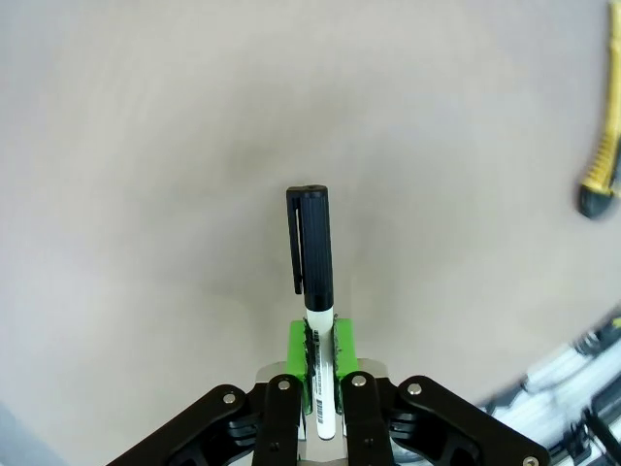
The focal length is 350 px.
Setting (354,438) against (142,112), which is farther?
(142,112)

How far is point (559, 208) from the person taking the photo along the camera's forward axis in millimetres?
174

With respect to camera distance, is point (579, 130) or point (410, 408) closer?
point (410, 408)

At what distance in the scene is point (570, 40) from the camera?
0.445 feet

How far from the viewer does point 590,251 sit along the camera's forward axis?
0.186 metres

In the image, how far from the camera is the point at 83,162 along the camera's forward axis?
15.6 cm

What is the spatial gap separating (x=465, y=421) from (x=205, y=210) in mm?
144

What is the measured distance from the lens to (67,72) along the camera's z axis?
0.450 ft

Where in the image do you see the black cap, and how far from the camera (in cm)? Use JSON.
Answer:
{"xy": [313, 243], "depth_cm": 12.7}

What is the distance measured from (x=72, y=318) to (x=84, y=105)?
0.136 metres

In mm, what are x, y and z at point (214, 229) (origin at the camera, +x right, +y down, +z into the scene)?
(-47, -3, 172)

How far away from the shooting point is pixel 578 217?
176 mm

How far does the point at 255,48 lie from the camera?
5.53 inches

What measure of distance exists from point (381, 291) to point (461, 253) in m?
0.049

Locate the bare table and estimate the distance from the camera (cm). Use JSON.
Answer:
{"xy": [146, 146], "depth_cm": 15.5}

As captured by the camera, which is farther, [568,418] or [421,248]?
[568,418]

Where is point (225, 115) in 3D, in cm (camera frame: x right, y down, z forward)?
(-3.8, -5.5, 15.1)

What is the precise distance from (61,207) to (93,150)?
41mm

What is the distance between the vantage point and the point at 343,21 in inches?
5.38
